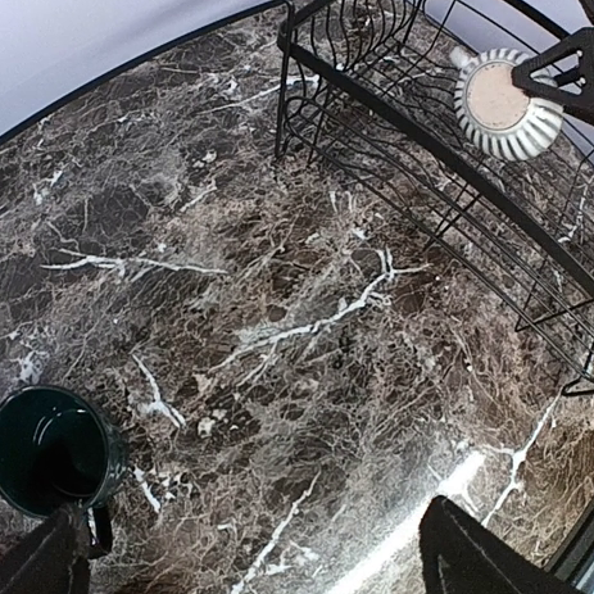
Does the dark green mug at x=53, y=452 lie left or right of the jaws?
left
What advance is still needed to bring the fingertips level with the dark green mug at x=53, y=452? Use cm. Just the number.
17.5
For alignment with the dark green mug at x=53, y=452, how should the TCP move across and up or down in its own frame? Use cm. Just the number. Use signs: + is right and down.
[-15.8, 15.7]
